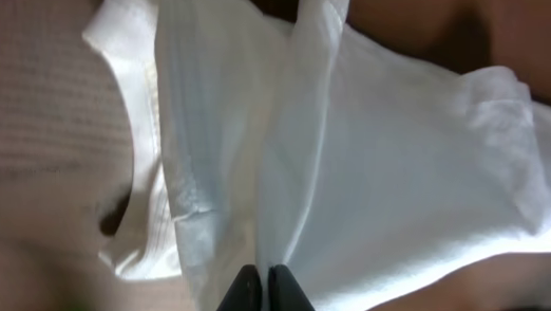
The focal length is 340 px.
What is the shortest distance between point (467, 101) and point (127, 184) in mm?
219

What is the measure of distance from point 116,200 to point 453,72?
0.226 m

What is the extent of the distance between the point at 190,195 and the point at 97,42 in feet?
0.269

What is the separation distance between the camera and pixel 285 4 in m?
0.174

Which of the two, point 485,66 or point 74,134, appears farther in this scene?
point 485,66

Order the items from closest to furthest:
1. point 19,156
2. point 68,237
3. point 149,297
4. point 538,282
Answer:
point 19,156, point 68,237, point 149,297, point 538,282

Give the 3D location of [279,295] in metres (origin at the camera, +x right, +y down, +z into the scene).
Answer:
(0.001, 0.030, 0.073)

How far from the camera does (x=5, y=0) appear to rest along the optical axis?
139 millimetres

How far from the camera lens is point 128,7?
14.7 cm

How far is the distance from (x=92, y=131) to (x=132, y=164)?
28 mm

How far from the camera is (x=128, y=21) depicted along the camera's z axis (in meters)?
0.150

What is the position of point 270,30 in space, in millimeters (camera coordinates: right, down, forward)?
(-2, -61, 168)

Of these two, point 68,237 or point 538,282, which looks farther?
point 538,282

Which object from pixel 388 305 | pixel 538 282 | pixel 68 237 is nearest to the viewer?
pixel 68 237

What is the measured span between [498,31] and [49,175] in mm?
281

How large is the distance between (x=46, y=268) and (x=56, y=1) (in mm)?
161

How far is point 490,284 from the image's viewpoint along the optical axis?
39.1cm

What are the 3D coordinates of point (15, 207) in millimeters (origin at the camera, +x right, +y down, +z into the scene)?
(-145, 29, 184)

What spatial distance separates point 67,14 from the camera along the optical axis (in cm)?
14.7

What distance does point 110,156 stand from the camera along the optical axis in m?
0.186

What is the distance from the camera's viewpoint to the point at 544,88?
0.258 metres

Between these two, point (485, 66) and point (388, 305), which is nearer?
point (485, 66)

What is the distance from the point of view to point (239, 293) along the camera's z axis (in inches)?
2.88
